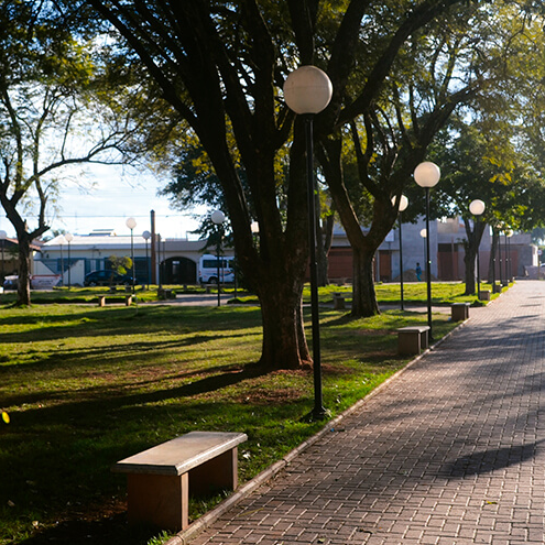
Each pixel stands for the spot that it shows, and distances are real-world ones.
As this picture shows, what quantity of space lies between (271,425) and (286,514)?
270 centimetres

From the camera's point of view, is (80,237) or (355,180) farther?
(80,237)

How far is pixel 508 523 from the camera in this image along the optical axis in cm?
479

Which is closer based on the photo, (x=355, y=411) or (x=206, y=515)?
(x=206, y=515)

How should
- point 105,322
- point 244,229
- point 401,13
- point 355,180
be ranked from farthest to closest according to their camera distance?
point 355,180 > point 105,322 > point 401,13 > point 244,229

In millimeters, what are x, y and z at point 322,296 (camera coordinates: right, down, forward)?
(2104, 1026, 33406)

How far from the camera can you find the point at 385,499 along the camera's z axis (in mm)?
5344

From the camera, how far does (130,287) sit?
147 feet

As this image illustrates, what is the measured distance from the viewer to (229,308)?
1113 inches

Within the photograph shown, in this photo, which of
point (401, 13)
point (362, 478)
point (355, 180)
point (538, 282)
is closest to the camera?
point (362, 478)

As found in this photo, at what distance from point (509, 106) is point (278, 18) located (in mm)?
7382

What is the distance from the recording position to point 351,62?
11366 millimetres

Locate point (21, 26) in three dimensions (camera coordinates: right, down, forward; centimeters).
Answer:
(-432, -422, 1343)

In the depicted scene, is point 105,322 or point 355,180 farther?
point 355,180

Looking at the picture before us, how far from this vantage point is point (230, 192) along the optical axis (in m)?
11.4

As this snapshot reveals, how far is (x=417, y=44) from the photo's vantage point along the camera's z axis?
16898mm

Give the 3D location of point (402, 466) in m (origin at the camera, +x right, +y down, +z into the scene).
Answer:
(1.03, 1.53, 6.25)

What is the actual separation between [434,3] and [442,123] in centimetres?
897

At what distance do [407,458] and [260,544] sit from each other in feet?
7.58

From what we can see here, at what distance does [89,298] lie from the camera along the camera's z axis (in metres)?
34.7

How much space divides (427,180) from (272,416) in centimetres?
879

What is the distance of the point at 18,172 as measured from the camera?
92.5ft

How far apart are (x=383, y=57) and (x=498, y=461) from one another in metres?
6.91
